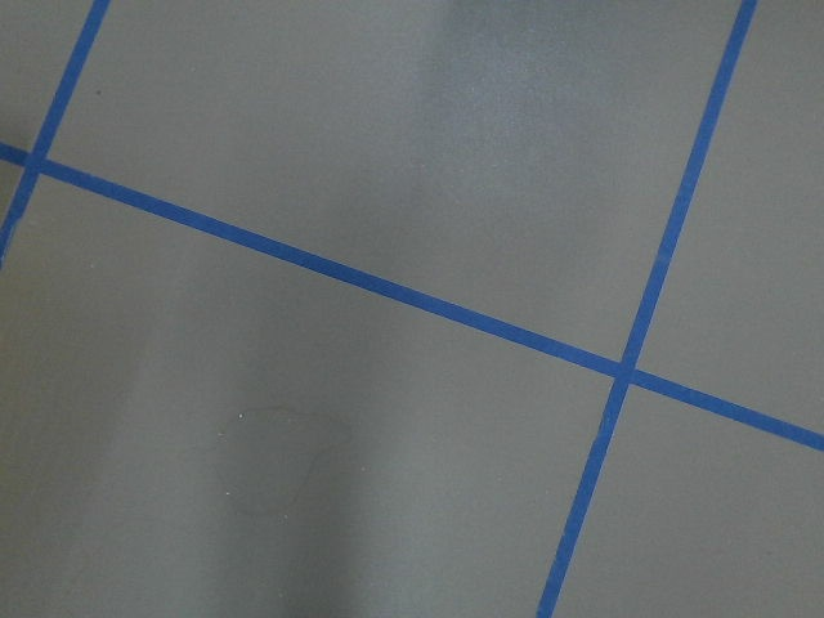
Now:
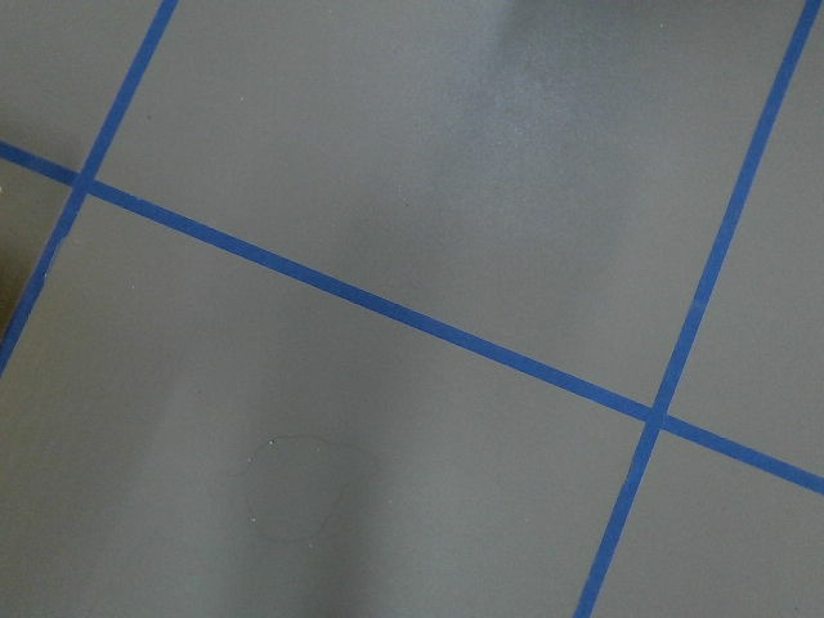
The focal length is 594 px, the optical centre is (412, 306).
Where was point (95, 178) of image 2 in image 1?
[47, 157]
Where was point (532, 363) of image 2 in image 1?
[500, 324]
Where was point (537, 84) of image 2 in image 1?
[493, 42]
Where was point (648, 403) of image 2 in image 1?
[616, 359]
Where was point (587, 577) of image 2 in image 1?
[563, 533]
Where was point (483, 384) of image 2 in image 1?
[452, 347]
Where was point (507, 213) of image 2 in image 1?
[469, 174]
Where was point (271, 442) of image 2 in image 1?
[241, 415]
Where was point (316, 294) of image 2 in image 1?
[279, 265]
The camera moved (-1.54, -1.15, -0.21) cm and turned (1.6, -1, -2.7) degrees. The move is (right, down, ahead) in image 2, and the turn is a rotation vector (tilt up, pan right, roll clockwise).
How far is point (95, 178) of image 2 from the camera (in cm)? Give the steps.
Same point in image 1: (47, 157)
Lens distortion: small
Corrected for the turn = (47, 157) rotated by (-1.6, 1, 2.7) degrees = (70, 160)
Parallax in x = 70 − 95 = -25 px
Pixels from centre = 70 − 412 = -342 px
Depth = (focal length × move right − pixels from centre × move ahead) / parallax = (594 × (-1.54) − (-342) × (-0.21)) / (-25) = (-914.76 − 71.82) / (-25) = -986.58 / (-25) = 39.5 cm
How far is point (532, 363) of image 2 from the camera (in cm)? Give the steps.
Same point in image 1: (500, 324)
Lens distortion: small
Corrected for the turn = (500, 324) rotated by (-1.6, 1, 2.7) degrees = (509, 345)
Parallax in x = 509 − 532 = -23 px
Pixels from centre = 509 − 412 = 97 px
Depth = (focal length × move right − pixels from centre × move ahead) / parallax = (594 × (-1.54) − 97 × (-0.21)) / (-23) = (-914.76 − (-20.37)) / (-23) = -894.39 / (-23) = 38.9 cm
